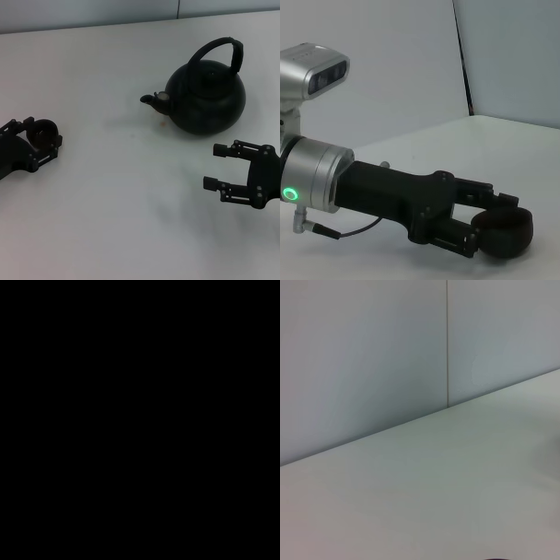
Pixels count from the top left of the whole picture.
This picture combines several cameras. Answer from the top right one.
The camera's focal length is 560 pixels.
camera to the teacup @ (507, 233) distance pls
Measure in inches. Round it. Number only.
18
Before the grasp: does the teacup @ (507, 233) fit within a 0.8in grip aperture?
no
